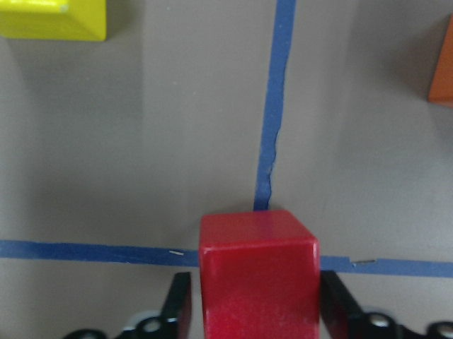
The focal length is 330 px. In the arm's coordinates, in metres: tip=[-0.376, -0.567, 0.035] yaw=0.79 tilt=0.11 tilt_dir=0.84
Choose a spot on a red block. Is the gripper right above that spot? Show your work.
Red block: pixel (260, 256)
Where the gripper would land: (253, 288)
Offset right in the picture ≈ -0.002 m
Offset up in the picture ≈ 0.025 m
Picture right, in the arm's axes = (cos(yaw), sin(yaw)) = (cos(0.79), sin(0.79)) = (0.704, 0.710)
Picture up, in the arm's axes = (-sin(yaw), cos(yaw)) = (-0.710, 0.704)
Move = offset right × picture right + offset up × picture up = -0.002 × (0.704, 0.710) + 0.025 × (-0.710, 0.704) = (-0.019, 0.016) m
New position = tip + move = (-0.376, -0.567) + (-0.019, 0.016) = (-0.395, -0.551) m
Distance to move = √((-0.019)² + 0.016²) = 0.025 m
Lined up (within 0.02 m)? 0.025 ≥ 0.02, so no
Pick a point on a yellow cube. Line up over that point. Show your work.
Yellow cube: pixel (25, 19)
Where the gripper would land: (253, 288)
Offset right in the picture ≈ -0.087 m
Offset up in the picture ≈ 0.119 m
Picture right, in the arm's axes = (cos(yaw), sin(yaw)) = (cos(0.79), sin(0.79)) = (0.704, 0.710)
Picture up, in the arm's axes = (-sin(yaw), cos(yaw)) = (-0.710, 0.704)
Move = offset right × picture right + offset up × picture up = -0.087 × (0.704, 0.710) + 0.119 × (-0.710, 0.704) = (-0.146, 0.022) m
New position = tip + move = (-0.376, -0.567) + (-0.146, 0.022) = (-0.522, -0.545) m
Distance to move = √((-0.146)² + 0.022²) = 0.148 m
Lined up before moving (within 0.02 m)? 0.148 ≥ 0.02, so no
